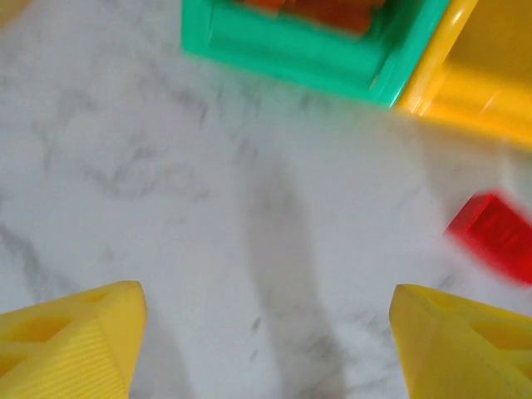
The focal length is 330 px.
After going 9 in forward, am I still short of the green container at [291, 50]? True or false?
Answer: false
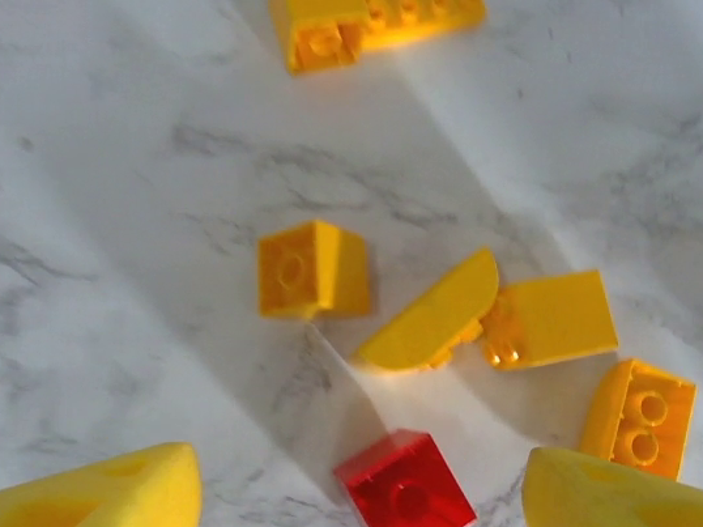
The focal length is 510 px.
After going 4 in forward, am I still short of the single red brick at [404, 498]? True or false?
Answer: false
